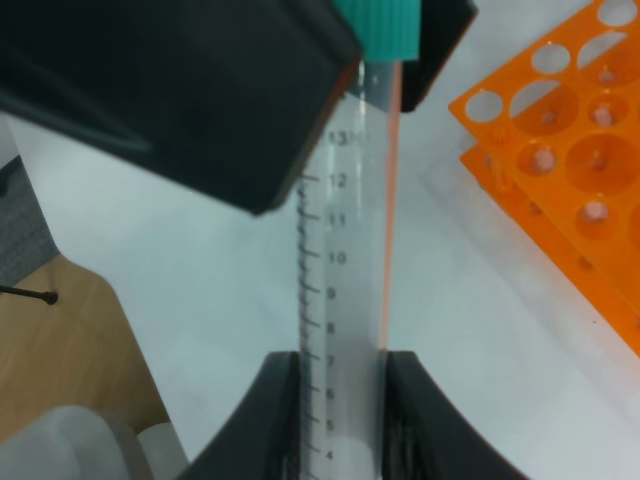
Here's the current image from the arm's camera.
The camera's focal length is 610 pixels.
Q1. Which is the more distant of the spot at column 231, row 286 and the spot at column 617, row 386?
A1. the spot at column 231, row 286

Q2. Tell me the distance from the viewpoint to the spot at column 253, row 332.
A2. 13.0 inches

Q3. Depth of the spot at column 500, row 248 from the viewer?
A3. 11.6 inches

Q4. Which is closer to where the photo was taken from, the spot at column 546, row 180 or the spot at column 539, row 30?
A4. the spot at column 546, row 180

